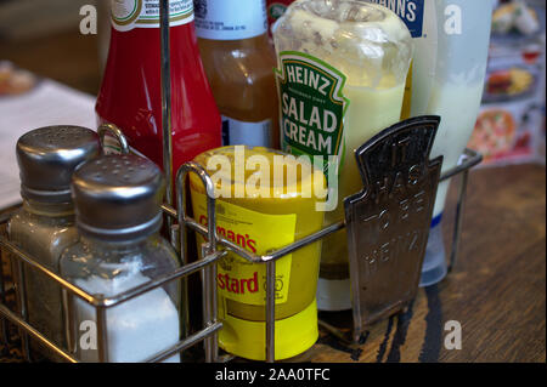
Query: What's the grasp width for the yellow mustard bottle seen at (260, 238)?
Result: 5.7 cm
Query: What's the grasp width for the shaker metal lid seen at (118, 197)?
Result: 3.7 cm
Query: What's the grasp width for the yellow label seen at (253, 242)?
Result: 5.2 cm
